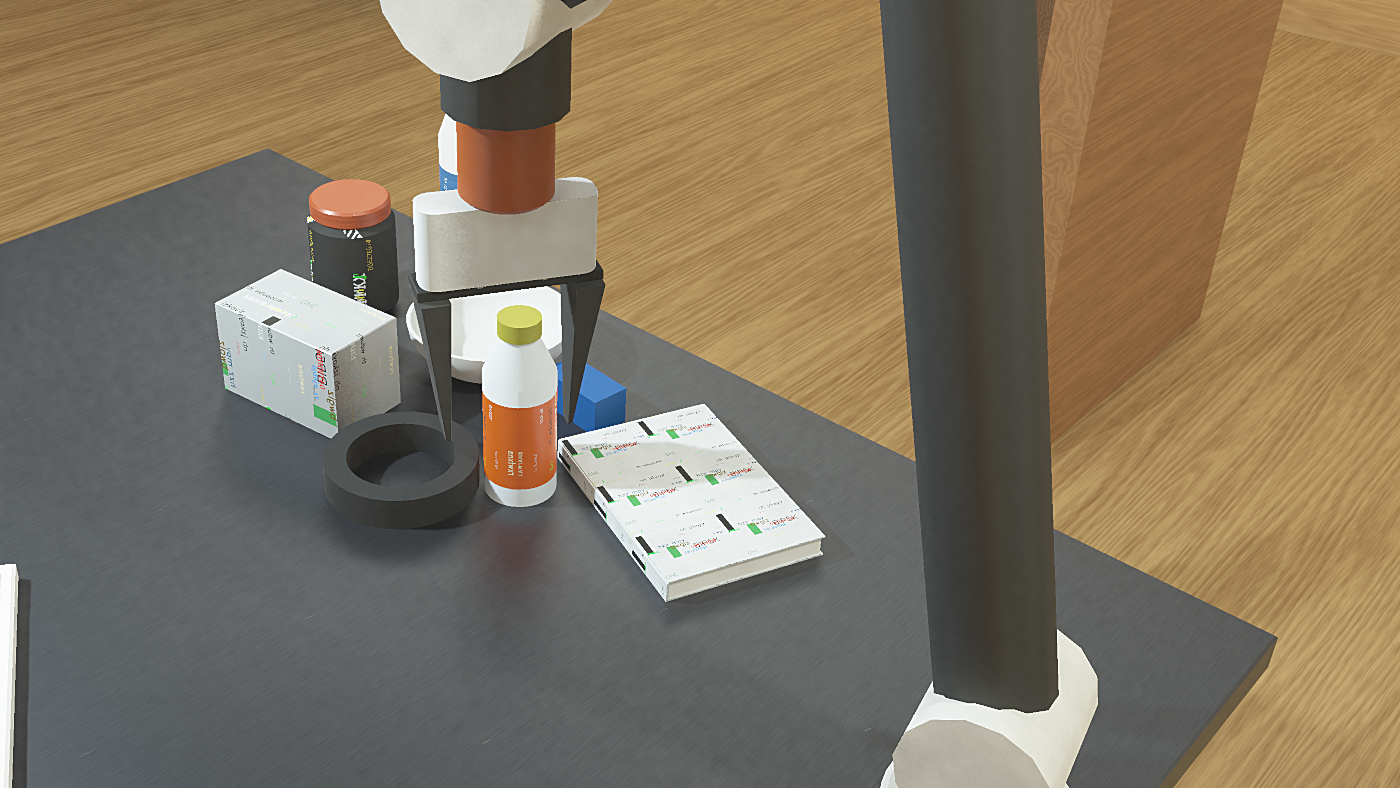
Input: From this vantage point, how far off is the bottle at pixel (519, 411)? I need it in metres.
Output: Approximately 1.078 metres.
Input: the spot at (419, 508) or the spot at (352, 172) nearer to camera
Output: The spot at (419, 508).
Input: Which is further off, the spot at (614, 297) or the spot at (367, 247)?
Output: The spot at (614, 297).
Input: From the book at pixel (688, 501), how far is the bottle at pixel (519, 411)? I need it in metres.
Output: Approximately 0.133 metres.
